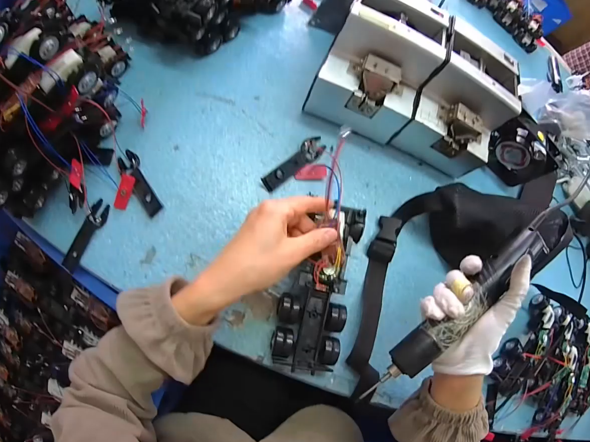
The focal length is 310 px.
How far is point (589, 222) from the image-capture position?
412mm

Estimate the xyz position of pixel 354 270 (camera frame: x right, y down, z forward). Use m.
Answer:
(0.072, 0.060, 0.367)

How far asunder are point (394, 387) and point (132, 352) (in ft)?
1.004

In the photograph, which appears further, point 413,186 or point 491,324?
point 413,186

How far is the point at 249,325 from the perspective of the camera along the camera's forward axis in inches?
12.73

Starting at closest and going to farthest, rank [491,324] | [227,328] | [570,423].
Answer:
[491,324], [227,328], [570,423]

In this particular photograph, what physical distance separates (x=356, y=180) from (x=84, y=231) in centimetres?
34.7

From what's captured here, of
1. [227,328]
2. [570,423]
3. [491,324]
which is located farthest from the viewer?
[570,423]

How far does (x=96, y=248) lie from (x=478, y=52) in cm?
54.7

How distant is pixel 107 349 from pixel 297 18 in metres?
0.534

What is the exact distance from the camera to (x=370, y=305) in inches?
13.32

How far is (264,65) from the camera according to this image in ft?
1.351

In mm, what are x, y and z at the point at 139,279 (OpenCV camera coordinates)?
(-178, 59, 312)

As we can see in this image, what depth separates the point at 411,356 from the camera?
23.1 centimetres

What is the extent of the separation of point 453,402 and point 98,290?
40.8 cm

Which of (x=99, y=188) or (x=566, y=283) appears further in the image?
(x=566, y=283)

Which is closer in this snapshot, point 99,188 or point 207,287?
point 207,287

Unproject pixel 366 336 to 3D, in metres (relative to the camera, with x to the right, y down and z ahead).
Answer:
(0.076, 0.127, 0.317)

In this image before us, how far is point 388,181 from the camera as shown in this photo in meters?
0.403

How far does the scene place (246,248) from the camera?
243 mm

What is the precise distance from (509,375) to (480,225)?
243 mm

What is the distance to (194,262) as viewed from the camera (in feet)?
1.085

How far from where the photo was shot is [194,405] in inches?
13.83
